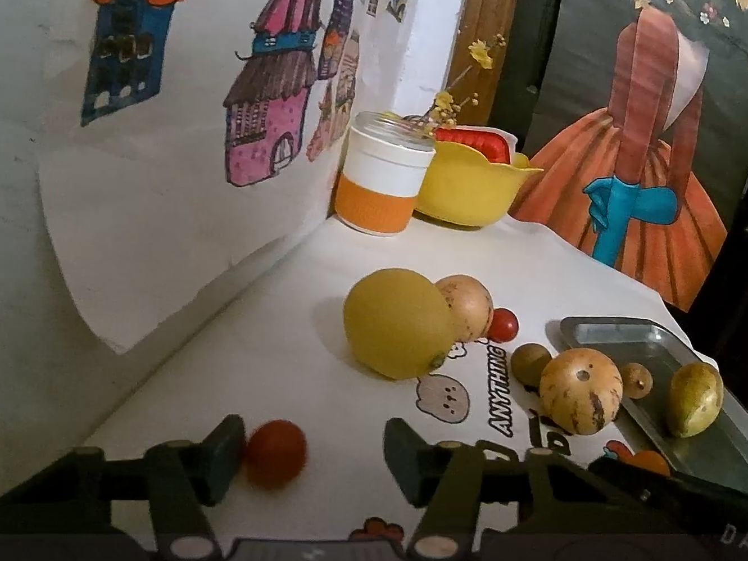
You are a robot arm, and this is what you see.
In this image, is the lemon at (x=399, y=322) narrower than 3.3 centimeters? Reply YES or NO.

NO.

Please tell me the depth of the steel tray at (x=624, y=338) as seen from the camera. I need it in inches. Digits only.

12.6

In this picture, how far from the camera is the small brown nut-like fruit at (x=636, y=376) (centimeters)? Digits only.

23.7

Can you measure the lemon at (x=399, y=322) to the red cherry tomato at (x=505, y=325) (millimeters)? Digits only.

115

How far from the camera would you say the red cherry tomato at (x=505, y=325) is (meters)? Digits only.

0.266

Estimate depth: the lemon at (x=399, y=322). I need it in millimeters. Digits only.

196

